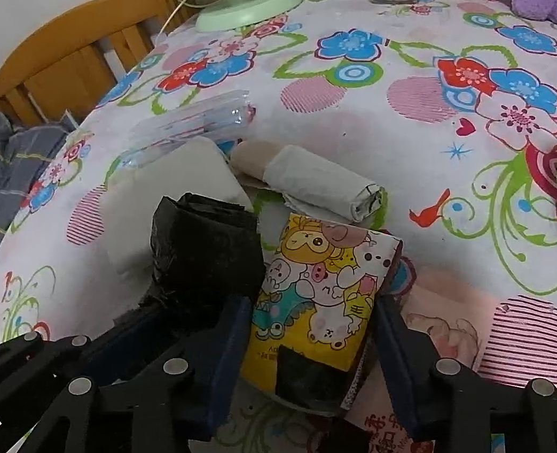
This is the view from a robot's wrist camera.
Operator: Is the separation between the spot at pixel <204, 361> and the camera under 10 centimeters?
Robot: yes
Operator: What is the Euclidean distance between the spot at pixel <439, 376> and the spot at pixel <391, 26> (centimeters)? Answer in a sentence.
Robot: The spot at pixel <439, 376> and the spot at pixel <391, 26> sit about 36 centimeters from each other.
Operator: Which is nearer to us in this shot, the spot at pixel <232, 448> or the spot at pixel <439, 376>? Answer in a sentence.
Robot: Checking the spot at pixel <232, 448> against the spot at pixel <439, 376>, the one with less depth is the spot at pixel <439, 376>.
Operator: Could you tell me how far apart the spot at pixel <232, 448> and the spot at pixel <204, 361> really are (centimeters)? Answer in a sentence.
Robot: The distance from the spot at pixel <232, 448> to the spot at pixel <204, 361> is 7 centimeters.
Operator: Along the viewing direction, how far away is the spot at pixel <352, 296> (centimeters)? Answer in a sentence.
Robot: Relative to the camera, the spot at pixel <352, 296> sits at a depth of 11 centimeters.
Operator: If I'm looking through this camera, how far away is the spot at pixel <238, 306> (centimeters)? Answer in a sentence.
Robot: The spot at pixel <238, 306> lies at roughly 11 centimeters from the camera.
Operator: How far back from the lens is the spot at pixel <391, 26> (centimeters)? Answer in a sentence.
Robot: From the viewpoint of this photo, the spot at pixel <391, 26> is 31 centimeters away.
